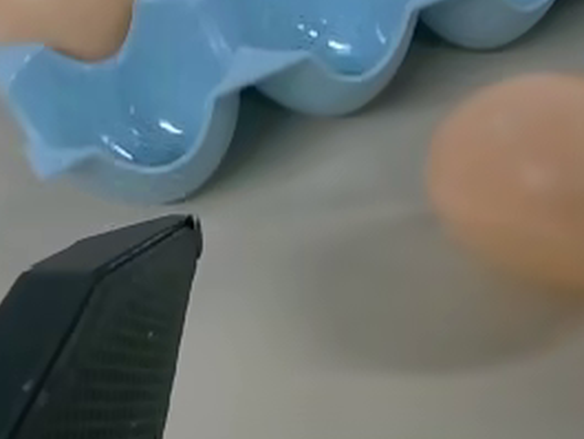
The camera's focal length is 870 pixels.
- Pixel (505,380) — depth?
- 15.6 centimetres.
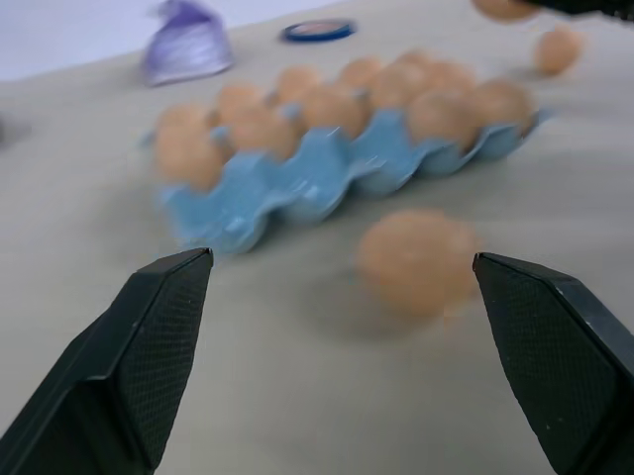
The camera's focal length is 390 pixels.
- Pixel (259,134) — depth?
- 22.4 centimetres.
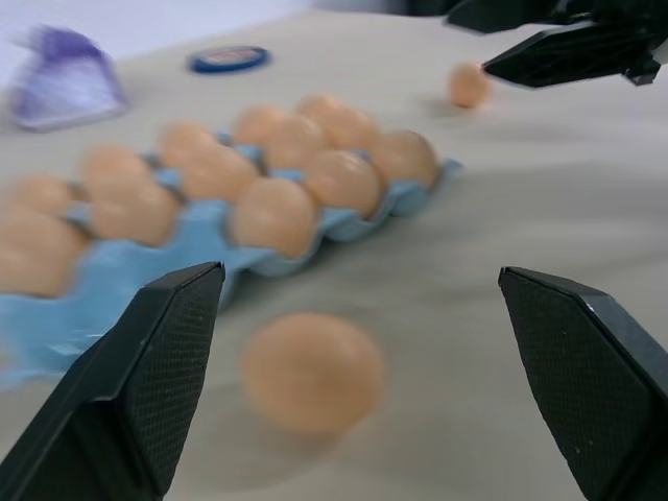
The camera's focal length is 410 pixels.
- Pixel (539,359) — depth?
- 8.5 centimetres.
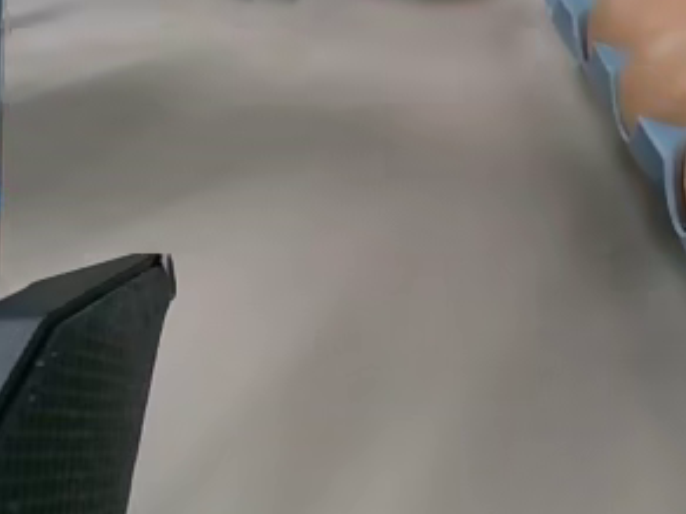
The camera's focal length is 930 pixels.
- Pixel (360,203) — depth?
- 29.1 centimetres.
